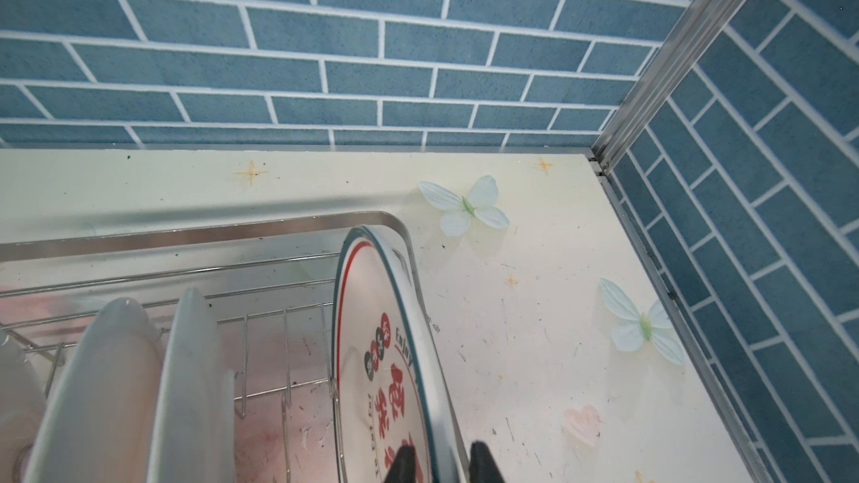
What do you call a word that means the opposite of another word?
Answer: An antonym
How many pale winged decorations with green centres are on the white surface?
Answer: Two
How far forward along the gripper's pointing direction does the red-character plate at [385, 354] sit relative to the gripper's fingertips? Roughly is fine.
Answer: ~60 millimetres
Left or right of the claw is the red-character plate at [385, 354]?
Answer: left
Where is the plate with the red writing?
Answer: It is standing upright in the metal wire rack.
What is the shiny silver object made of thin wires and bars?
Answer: It is a metal dish rack.
